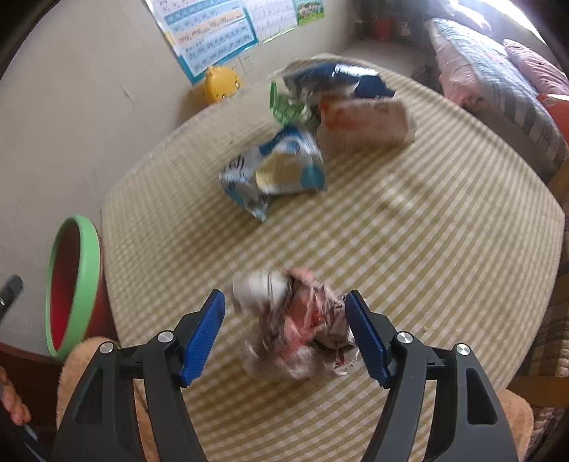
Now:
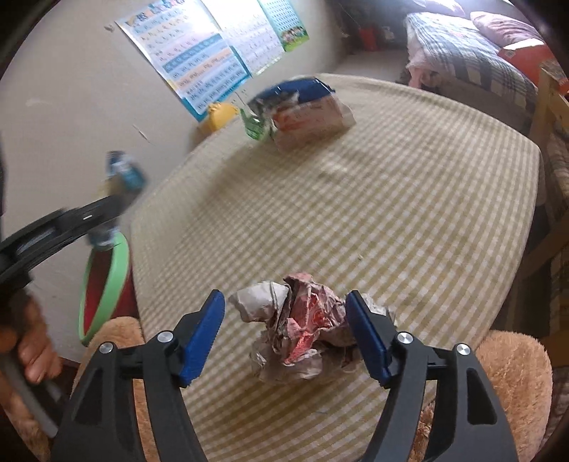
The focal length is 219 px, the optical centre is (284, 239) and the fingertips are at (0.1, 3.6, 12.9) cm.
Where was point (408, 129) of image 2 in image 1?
[469, 167]
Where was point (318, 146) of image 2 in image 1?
[371, 159]
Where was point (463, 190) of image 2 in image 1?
[513, 260]
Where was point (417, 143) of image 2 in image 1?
[479, 189]
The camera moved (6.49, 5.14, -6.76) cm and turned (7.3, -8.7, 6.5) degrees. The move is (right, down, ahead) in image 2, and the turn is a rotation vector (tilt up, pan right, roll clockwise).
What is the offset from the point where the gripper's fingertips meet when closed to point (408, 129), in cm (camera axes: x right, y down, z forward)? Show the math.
Same point in image 1: (469, 167)
Lens distortion: too large to triangulate
Depth by eye ≈ 21.1 cm
Right of the camera ≈ 15.1 cm
Down from the camera ≈ -13.5 cm
From the fingertips = (right, down, depth) - fingertips = (15.1, -13.5, 21.1) - (0.1, 3.6, 12.9) = (15.0, -17.1, 8.2) cm
Is that point where the fingertips would close? no
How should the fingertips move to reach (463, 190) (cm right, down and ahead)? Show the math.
Same point in image 1: (513, 260)
Lens distortion: too large to triangulate
Depth by eye ≈ 14.9 cm
Right of the camera ≈ 16.6 cm
Down from the camera ≈ -4.6 cm
From the fingertips = (right, down, depth) - fingertips = (16.6, -4.6, 14.9) - (0.1, 3.6, 12.9) = (16.5, -8.2, 2.0) cm
Is that point where the fingertips would close? no
